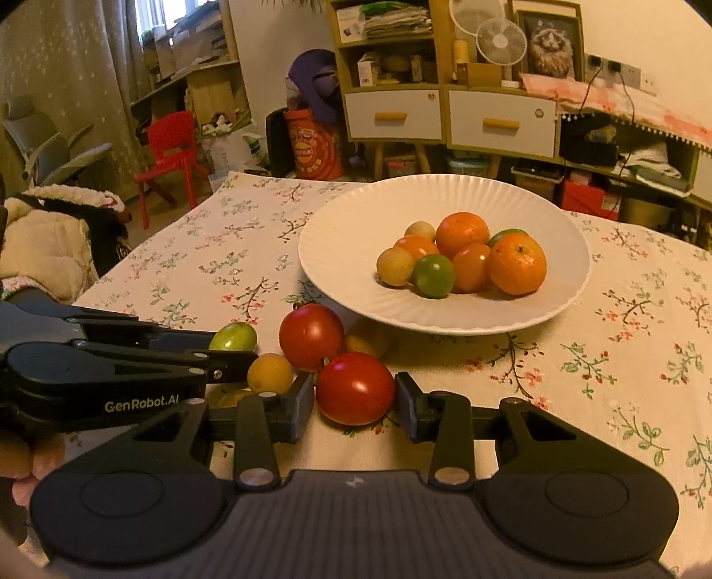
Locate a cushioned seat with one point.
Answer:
(48, 240)

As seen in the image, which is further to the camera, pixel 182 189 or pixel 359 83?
pixel 182 189

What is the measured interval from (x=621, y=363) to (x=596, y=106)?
0.979m

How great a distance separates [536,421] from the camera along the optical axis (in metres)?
0.076

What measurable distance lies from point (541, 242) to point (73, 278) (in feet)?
2.037

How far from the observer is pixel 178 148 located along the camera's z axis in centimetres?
138.3

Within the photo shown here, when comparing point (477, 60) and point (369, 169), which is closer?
point (477, 60)

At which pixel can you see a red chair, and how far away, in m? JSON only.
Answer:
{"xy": [171, 151], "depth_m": 1.383}

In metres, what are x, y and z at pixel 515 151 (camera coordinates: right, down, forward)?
(0.525, -0.498, 0.902)

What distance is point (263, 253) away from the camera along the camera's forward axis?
306 mm

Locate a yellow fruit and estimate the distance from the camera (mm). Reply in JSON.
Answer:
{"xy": [269, 373], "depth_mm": 161}

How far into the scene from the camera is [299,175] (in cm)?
141.4

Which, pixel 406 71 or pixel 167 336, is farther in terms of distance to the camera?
pixel 406 71

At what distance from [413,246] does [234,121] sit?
1.595 m

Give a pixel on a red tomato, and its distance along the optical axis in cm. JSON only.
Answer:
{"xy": [354, 389], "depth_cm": 13.0}

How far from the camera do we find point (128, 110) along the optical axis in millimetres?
1559

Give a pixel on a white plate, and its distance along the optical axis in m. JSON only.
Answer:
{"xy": [338, 275], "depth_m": 0.209}

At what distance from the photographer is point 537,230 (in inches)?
8.94

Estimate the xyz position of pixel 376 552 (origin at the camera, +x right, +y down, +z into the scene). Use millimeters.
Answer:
(3, 37, 39)

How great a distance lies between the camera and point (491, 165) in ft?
3.284

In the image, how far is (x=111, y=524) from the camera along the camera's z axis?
1.33 inches

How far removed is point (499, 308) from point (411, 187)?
16.6cm
